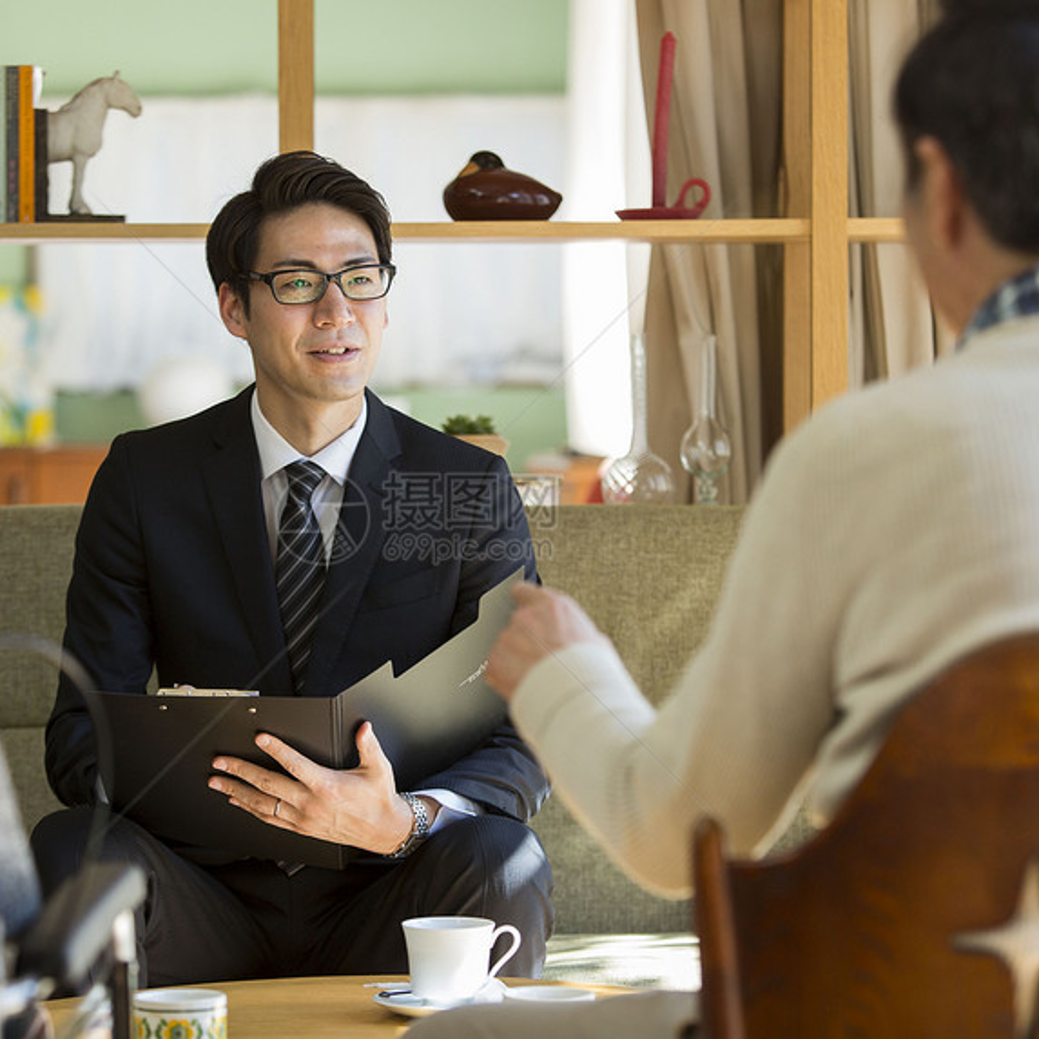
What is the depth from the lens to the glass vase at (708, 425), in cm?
588.7
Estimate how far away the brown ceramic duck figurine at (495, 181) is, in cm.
572.3
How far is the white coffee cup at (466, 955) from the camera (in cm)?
305.7
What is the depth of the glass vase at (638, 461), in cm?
590.6
